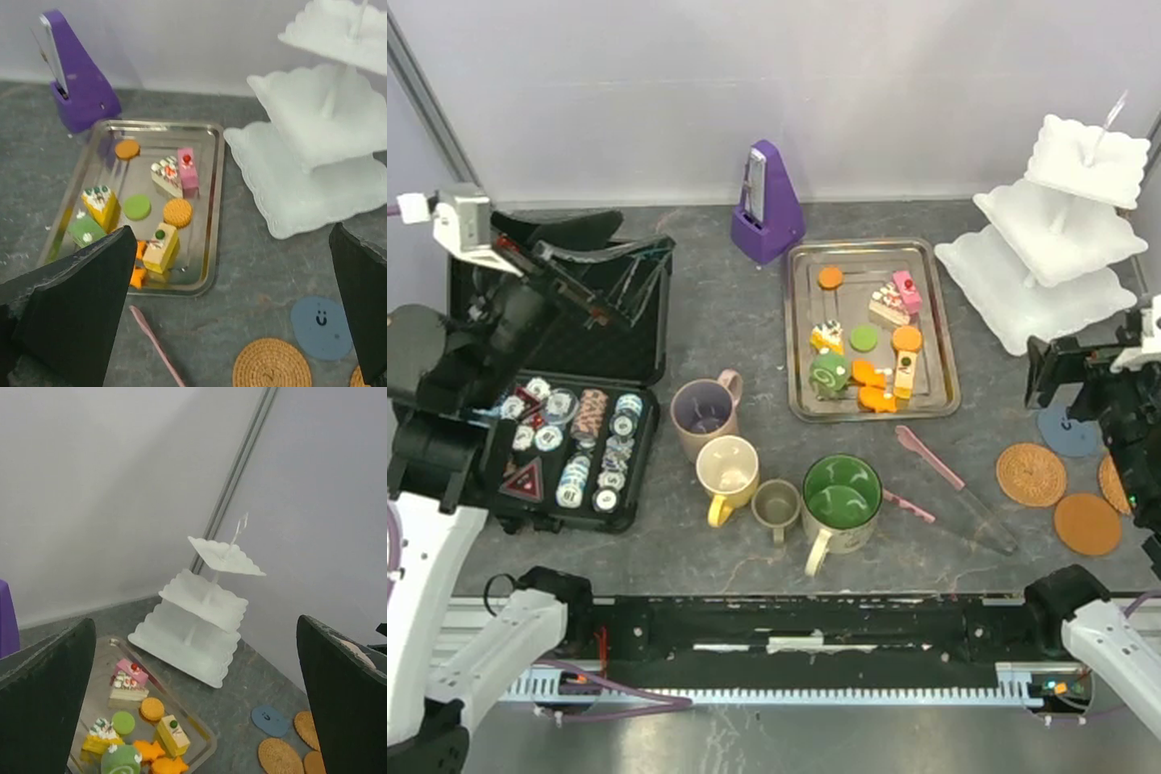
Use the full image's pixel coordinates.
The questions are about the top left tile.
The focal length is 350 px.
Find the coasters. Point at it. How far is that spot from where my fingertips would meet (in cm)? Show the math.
Where the fingertips would meet: at (232, 233), depth ~ 15.0 cm
Coasters: at (270, 367), depth ~ 43.9 cm
Forward = object depth - fingertip depth = 43.9 - 15.0 = 28.9 cm
Right of the fingertips ~ 4.5 cm
Down from the fingertips ~ 20.1 cm
Total distance = sqrt(forward**2 + right**2 + down**2) = sqrt(28.9**2 + 4.5**2 + 20.1**2) = 35.5 cm
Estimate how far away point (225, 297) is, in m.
0.494
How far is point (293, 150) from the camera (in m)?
0.459
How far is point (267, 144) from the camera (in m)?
0.655
